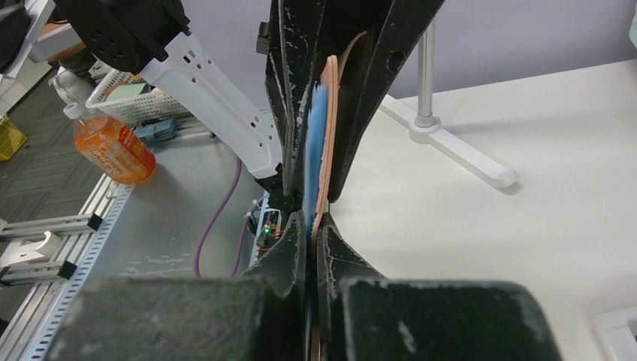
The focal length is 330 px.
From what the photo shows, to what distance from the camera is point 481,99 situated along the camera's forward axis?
626mm

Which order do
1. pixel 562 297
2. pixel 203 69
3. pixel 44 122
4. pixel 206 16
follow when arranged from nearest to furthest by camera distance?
pixel 203 69 → pixel 562 297 → pixel 206 16 → pixel 44 122

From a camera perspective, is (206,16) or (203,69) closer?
(203,69)

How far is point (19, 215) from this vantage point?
2.20 m

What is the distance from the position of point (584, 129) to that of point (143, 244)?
31.74 inches

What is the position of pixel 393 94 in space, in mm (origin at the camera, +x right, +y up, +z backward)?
(173, 195, -726)

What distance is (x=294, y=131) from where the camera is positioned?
0.528 ft

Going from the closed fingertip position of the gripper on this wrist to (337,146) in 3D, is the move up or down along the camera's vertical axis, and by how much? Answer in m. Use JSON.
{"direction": "up", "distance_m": 0.035}

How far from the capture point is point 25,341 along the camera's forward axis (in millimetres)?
556

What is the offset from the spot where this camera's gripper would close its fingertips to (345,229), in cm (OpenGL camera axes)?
(4.9, -6.2, -38.1)

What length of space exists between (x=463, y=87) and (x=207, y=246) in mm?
618

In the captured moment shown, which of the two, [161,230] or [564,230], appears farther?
[161,230]

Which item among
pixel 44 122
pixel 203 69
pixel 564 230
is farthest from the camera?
pixel 44 122

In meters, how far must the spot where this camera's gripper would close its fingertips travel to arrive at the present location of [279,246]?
0.05

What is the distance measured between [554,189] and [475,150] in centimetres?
12.5

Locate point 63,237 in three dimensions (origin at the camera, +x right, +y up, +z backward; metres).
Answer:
(-0.547, -0.120, -0.694)

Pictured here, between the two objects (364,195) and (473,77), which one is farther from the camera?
(473,77)

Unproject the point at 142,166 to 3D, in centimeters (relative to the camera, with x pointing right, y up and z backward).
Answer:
(-38.8, 3.4, -71.9)

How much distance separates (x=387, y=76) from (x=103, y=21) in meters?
0.29

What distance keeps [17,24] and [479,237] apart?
0.69m

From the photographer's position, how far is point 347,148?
0.17 m

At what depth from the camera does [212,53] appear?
2.283 feet

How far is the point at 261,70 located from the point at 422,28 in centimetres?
62.7

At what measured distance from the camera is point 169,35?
348mm

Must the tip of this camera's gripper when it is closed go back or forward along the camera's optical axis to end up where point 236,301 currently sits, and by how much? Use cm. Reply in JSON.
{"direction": "back", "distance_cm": 11.7}

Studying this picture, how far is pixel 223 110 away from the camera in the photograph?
0.39 metres

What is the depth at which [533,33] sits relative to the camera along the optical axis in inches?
23.76
